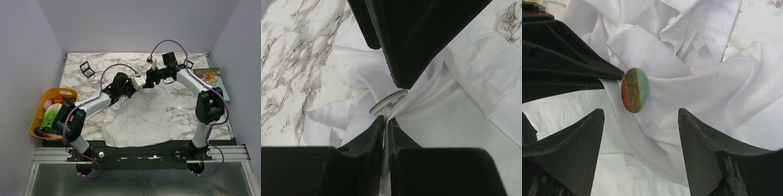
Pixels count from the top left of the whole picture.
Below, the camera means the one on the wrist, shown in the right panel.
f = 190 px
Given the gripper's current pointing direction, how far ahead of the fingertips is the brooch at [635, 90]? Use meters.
0.032m.
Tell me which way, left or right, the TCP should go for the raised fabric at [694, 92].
Confirmed: right.
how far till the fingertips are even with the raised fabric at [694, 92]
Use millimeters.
Something like 45mm.
